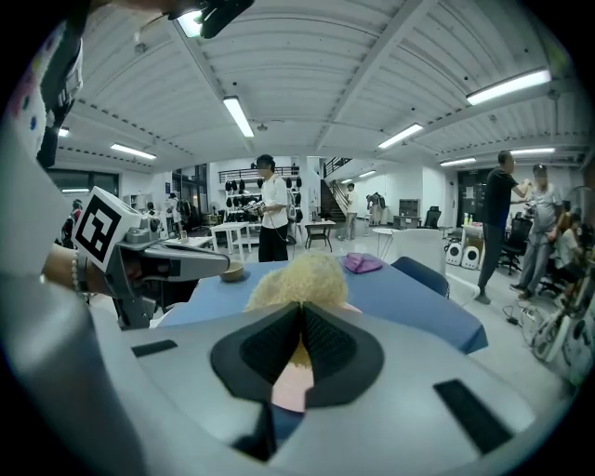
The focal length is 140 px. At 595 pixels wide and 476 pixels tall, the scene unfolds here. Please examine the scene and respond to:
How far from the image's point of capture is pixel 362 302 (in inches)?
13.46

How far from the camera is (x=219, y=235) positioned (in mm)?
3340

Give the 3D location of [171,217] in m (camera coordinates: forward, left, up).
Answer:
(3.371, 3.971, 0.521)

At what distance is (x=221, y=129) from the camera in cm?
232.0

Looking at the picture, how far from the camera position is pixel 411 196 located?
141.75 inches

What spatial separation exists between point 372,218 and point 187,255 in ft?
17.13

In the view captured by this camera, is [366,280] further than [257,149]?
No

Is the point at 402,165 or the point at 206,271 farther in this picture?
the point at 402,165

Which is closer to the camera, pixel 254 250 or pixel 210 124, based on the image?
pixel 210 124

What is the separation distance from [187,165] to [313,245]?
4432mm

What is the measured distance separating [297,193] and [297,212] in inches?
18.82

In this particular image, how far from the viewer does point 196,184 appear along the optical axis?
4100 mm

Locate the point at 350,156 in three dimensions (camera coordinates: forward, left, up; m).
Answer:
(3.656, -1.411, 2.252)

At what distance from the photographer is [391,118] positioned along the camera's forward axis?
1.98 meters

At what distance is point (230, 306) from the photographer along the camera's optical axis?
0.34 metres

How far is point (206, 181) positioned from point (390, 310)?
18.396ft

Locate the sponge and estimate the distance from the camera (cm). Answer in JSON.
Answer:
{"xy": [300, 278], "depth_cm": 12.2}

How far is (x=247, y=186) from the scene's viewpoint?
139.31 inches
